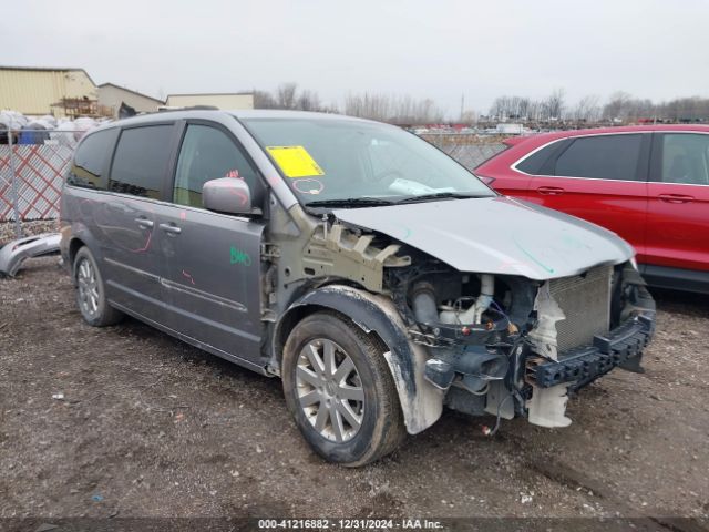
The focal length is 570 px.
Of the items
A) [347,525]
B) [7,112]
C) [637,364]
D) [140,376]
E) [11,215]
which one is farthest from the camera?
[7,112]

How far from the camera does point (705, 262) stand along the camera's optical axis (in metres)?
4.74

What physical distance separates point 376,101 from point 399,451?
198 ft

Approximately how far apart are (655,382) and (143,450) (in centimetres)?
327

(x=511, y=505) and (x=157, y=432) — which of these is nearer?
(x=511, y=505)

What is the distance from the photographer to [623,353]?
2.71 m

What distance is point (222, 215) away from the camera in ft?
11.0

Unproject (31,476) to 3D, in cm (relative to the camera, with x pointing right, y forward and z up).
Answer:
(-158, 279, -103)

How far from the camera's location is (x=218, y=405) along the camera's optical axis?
11.5ft

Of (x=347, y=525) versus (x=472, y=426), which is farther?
(x=472, y=426)

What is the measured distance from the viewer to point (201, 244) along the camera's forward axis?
11.3 ft

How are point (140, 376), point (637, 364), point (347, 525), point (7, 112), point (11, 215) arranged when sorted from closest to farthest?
point (347, 525) → point (637, 364) → point (140, 376) → point (11, 215) → point (7, 112)

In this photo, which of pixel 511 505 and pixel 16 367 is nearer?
pixel 511 505

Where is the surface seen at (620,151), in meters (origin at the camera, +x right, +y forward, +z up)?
(2.50, 5.35, 1.08)

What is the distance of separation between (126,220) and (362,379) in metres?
2.41

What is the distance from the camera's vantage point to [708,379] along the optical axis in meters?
3.91

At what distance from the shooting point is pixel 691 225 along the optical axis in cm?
480

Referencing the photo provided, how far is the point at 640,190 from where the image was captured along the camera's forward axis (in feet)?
16.7

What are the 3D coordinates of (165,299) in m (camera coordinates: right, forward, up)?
(-1.28, 3.88, -0.23)

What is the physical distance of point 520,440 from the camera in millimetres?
3107

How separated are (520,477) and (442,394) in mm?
644

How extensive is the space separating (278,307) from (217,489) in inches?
37.8

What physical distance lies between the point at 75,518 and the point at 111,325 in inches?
106
